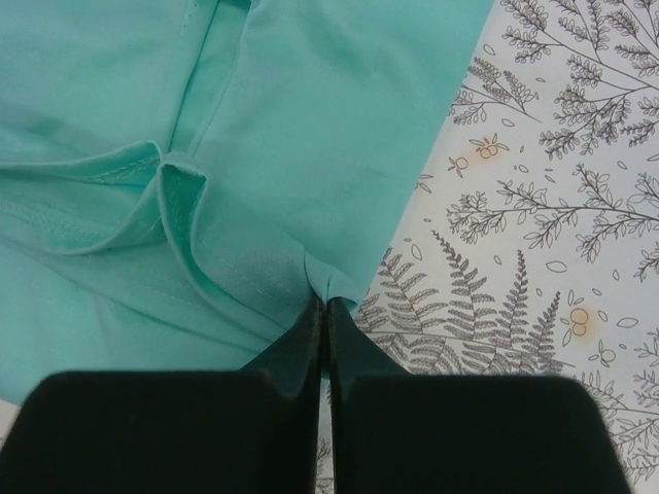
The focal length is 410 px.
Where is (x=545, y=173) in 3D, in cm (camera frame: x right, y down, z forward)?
(10.5, -3.8, 19.6)

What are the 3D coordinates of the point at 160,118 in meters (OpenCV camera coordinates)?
(-0.077, -0.060, 0.182)

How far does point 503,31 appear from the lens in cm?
19.6

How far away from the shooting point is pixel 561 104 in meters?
0.197

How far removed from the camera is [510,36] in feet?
0.645

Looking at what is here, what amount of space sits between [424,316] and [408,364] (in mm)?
24

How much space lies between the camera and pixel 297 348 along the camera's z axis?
0.093m

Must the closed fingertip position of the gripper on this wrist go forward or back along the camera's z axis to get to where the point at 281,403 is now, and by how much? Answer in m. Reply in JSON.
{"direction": "back", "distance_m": 0.106}

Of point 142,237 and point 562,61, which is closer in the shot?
point 142,237

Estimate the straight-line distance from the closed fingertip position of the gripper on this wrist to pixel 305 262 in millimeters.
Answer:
25

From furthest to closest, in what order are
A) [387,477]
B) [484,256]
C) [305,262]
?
[484,256] → [305,262] → [387,477]

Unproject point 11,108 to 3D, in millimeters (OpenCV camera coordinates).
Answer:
(-145, -65, 183)

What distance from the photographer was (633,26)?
0.651 ft

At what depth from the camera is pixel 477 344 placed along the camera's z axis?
19.4cm

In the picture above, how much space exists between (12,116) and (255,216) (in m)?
0.121

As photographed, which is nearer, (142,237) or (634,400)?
(142,237)

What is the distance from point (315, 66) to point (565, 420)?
0.184 meters

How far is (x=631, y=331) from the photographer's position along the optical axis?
0.197m

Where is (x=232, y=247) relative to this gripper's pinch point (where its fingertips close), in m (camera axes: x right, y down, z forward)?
(-0.040, -0.021, 0.022)

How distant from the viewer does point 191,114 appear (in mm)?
184

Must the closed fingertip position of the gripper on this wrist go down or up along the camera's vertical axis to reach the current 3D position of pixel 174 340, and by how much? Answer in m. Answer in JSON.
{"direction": "down", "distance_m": 0.020}

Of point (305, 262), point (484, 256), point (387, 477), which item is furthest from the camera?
point (484, 256)

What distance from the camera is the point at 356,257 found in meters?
0.184

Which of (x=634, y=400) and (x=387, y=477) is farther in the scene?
(x=634, y=400)

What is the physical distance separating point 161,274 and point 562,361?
19.3cm

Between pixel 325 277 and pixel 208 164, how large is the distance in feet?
0.240

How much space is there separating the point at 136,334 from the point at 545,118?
0.217 meters
